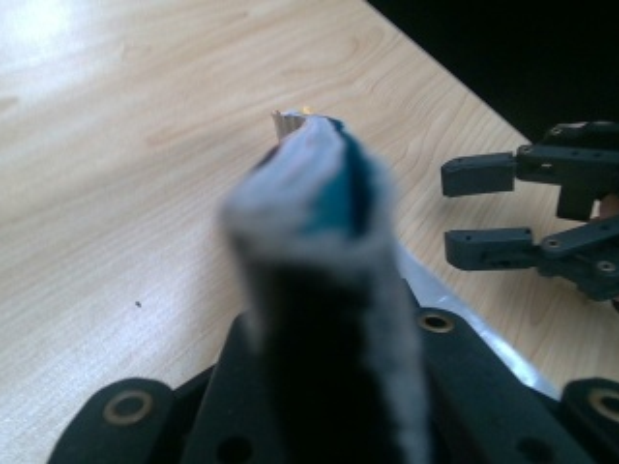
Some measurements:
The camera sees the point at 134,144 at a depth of 0.207m.
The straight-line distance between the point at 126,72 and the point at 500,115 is 0.349m.
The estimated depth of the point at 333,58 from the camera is 0.321m.
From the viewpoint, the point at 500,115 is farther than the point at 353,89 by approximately 0.113m.
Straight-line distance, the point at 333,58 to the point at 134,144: 0.179m.
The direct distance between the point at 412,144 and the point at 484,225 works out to 0.075m.
